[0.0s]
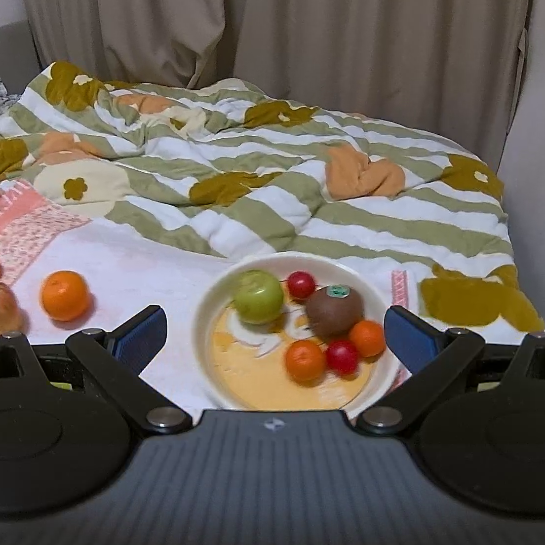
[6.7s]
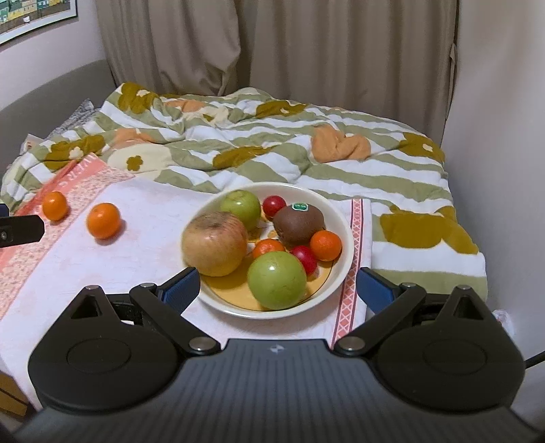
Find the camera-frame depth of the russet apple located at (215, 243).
around 9.5 inches

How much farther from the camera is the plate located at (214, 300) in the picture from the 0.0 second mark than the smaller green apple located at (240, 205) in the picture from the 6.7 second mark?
2.7 inches

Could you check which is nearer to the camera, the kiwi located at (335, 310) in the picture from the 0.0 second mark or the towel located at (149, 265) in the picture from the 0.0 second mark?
the kiwi

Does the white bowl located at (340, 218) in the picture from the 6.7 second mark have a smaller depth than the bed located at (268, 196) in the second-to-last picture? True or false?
true

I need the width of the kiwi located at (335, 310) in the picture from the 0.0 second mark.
around 2.3 inches

